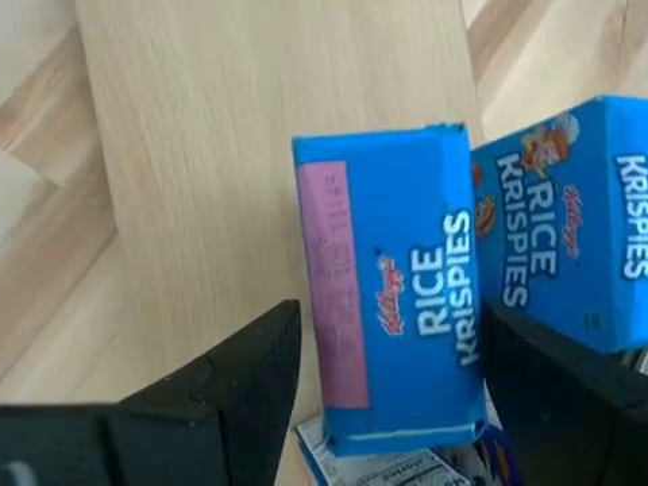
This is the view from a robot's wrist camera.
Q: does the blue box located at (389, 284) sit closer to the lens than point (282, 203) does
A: yes
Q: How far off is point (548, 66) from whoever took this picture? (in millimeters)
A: 318 millimeters
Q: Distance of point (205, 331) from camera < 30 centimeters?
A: yes
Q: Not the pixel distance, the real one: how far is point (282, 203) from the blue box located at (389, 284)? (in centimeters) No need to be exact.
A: 12 centimeters
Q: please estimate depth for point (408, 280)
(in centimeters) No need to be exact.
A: 9 centimeters
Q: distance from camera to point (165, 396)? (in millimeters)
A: 62 millimeters
